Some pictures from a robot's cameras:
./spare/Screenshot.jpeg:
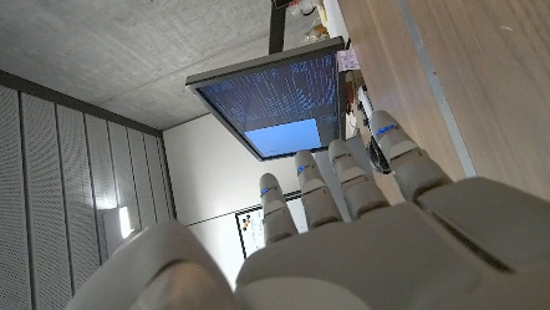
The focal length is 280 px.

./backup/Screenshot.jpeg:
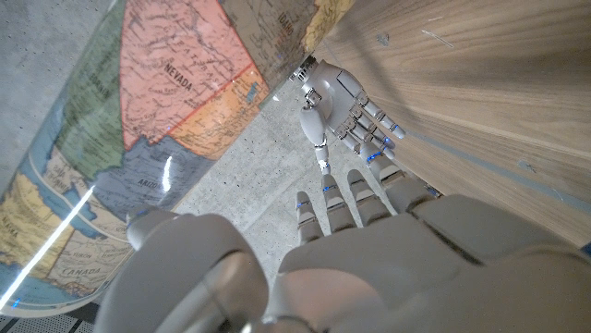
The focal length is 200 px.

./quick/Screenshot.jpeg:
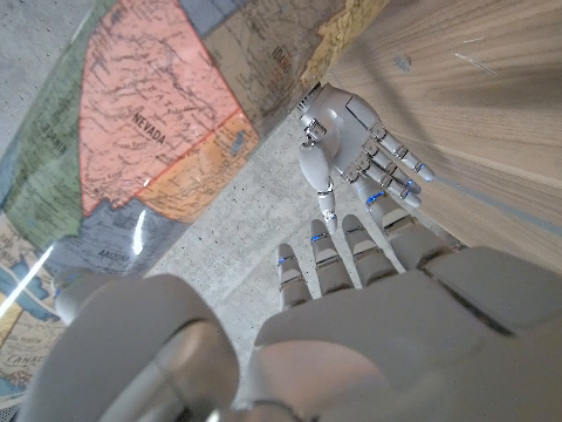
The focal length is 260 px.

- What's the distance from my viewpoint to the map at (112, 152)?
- 0.13 meters
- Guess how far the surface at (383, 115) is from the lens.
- 0.48 meters
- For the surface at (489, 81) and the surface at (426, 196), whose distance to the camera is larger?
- the surface at (426, 196)
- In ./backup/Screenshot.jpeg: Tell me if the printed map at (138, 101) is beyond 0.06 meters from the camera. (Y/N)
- Y
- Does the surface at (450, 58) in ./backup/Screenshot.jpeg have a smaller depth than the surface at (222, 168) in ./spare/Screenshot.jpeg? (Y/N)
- Y
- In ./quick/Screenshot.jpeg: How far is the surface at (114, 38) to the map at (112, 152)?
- 0.05 meters
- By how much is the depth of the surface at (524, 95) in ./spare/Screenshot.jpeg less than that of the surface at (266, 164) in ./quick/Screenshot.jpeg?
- 0.66 meters
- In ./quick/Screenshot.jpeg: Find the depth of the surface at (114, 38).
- 0.12 meters
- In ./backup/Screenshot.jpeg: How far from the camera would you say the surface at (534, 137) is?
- 0.20 meters
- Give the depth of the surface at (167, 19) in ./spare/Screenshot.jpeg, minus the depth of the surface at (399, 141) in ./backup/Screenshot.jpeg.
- 0.74 meters
